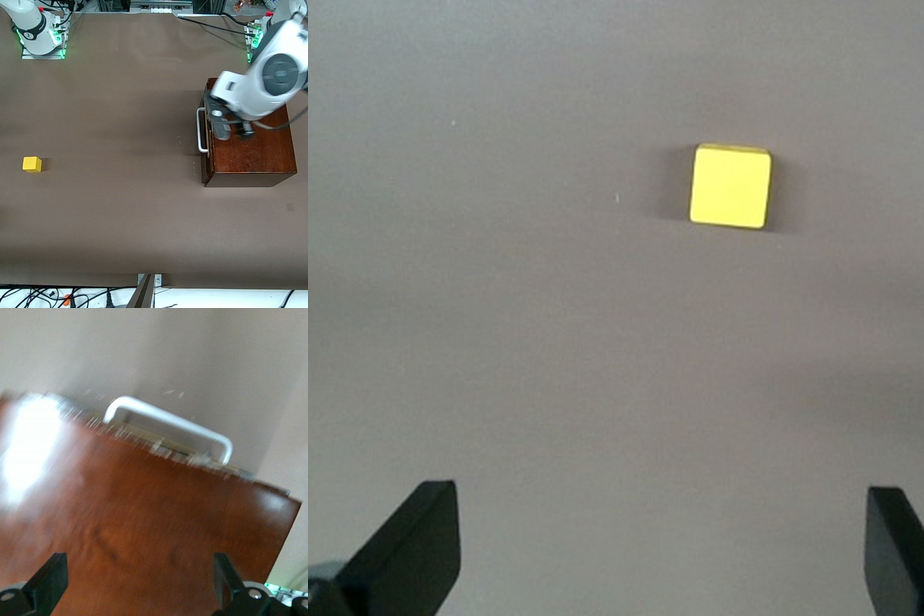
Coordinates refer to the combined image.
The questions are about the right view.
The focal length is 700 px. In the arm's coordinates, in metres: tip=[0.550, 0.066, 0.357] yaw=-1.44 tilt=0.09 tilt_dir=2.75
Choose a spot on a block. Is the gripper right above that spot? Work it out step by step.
Block: pixel (733, 189)
Going straight down, the gripper lands at: (716, 239)
Offset right in the picture ≈ 0.013 m
Offset up in the picture ≈ 0.043 m
Picture right, in the arm's axes = (cos(yaw), sin(yaw)) = (cos(-1.44), sin(-1.44)) = (0.130, -0.991)
Picture up, in the arm's axes = (-sin(yaw), cos(yaw)) = (0.991, 0.130)
Move = offset right * picture right + offset up * picture up = 0.013 * (0.130, -0.991) + 0.043 * (0.991, 0.130) = (0.044, -0.007) m
Goal = tip + move = (0.550, 0.066) + (0.044, -0.007) = (0.594, 0.059) m
Length of the move = sqrt(0.044^2 + (-0.007)^2) = 0.045 m
Lined up (within 0.02 m)? 0.045 >= 0.02, so no
